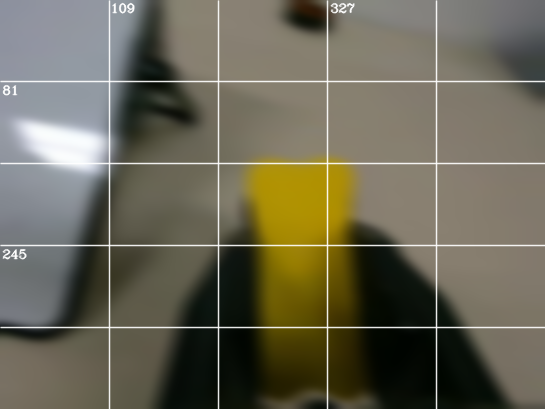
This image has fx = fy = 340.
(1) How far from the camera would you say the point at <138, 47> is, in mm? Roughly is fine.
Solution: 163mm
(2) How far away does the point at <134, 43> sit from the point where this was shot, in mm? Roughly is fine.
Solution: 162mm
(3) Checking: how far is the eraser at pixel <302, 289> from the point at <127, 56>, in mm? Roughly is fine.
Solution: 143mm
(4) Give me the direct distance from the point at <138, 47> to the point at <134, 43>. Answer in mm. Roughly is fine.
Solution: 3mm
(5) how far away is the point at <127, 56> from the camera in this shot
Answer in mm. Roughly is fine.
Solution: 161mm
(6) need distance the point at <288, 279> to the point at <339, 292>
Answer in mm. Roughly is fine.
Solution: 13mm
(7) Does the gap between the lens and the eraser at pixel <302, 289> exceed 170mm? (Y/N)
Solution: N
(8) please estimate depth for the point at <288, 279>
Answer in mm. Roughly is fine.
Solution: 84mm
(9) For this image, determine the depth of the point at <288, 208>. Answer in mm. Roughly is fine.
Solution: 95mm
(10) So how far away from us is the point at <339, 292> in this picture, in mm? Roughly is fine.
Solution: 84mm
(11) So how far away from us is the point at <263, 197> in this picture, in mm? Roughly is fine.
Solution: 97mm
